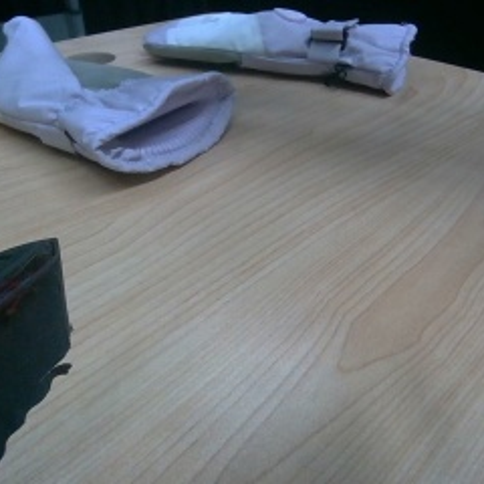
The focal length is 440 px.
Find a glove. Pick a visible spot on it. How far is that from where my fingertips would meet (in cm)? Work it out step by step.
Where the fingertips would meet: at (275, 271), depth ≈ 11.4 cm
Glove: at (275, 41), depth ≈ 37.2 cm
Forward = object depth − fingertip depth = 37.2 − 11.4 = 25.8 cm
Right of the fingertips ≈ 2.2 cm
Down from the fingertips ≈ -17.9 cm
Total distance = √(forward² + right² + down²) = √(25.8² + 2.2² + (-17.9)²) = 31.5 cm
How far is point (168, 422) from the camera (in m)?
0.135
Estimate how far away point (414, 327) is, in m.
0.166
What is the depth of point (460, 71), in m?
0.413
